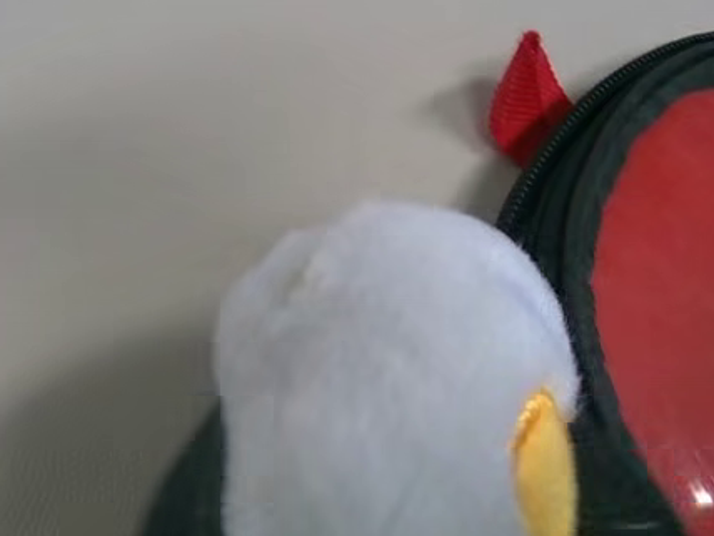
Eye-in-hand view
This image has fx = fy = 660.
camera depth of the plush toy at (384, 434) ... 0.059 m.
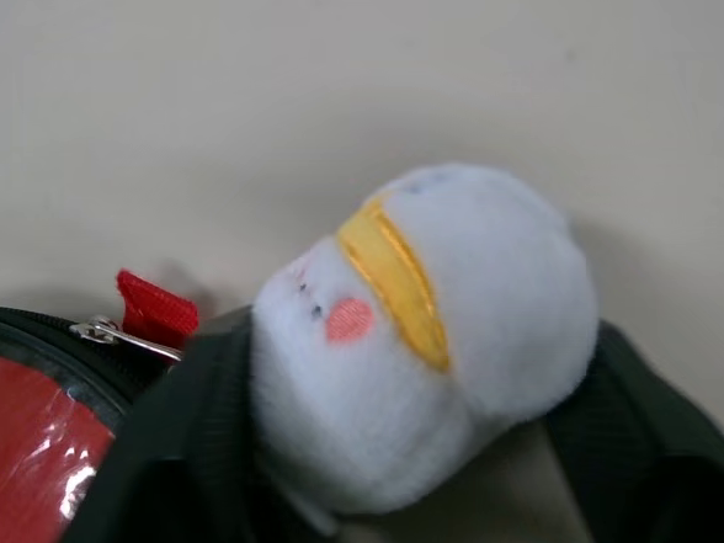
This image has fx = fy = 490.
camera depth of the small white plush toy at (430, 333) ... 0.068 m.
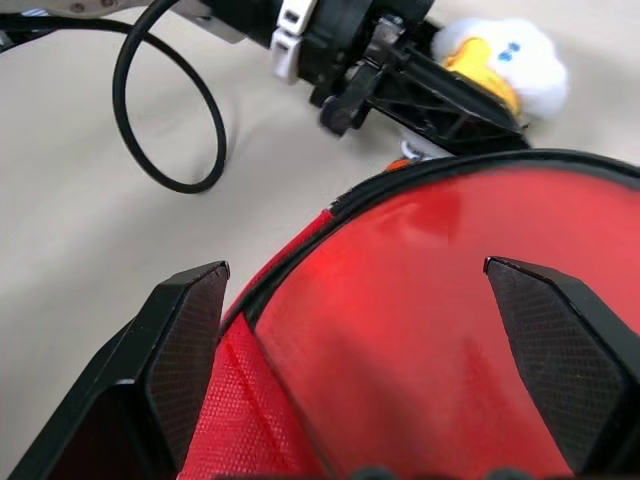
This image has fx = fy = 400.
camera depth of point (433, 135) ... 0.171 m.
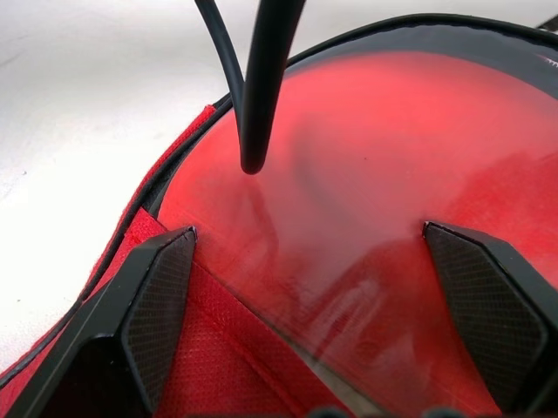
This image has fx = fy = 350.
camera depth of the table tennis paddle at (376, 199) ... 0.109 m.
